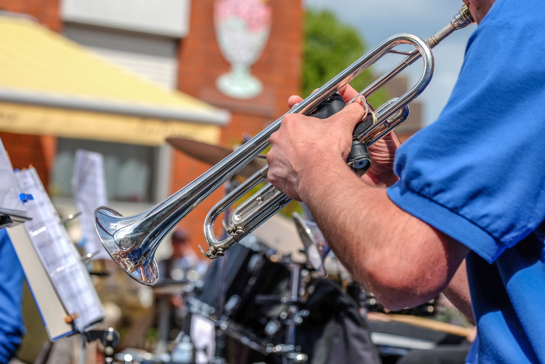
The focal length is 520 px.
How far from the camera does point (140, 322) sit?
19.4 feet

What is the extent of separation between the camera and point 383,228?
0.78 meters

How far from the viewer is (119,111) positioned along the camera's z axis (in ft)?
13.9

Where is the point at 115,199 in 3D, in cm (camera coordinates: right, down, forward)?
(-224, 24, 743)

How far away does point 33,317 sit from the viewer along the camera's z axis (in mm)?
2881

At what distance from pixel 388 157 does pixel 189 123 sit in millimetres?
3310

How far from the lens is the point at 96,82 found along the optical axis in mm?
4562

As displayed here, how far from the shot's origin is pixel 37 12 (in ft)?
23.1

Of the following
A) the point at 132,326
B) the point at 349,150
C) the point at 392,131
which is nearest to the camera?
the point at 349,150

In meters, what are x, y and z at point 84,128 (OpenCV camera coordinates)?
(-1.52, -0.44, 4.23)

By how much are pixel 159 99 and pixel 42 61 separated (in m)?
1.08

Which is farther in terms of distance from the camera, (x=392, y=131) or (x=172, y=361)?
(x=172, y=361)

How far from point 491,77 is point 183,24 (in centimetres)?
752

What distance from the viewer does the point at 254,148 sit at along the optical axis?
4.03 feet

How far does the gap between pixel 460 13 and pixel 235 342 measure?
9.06 ft

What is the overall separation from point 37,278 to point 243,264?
61.2 inches

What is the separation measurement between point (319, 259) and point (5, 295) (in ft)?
4.58

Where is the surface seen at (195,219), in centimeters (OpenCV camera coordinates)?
(-111, 54, 758)

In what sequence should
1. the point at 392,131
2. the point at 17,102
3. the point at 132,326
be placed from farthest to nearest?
the point at 132,326
the point at 17,102
the point at 392,131

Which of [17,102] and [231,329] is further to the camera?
[17,102]

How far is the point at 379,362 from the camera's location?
2375 millimetres

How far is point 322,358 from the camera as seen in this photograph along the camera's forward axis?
253cm

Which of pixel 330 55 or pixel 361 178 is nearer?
pixel 361 178
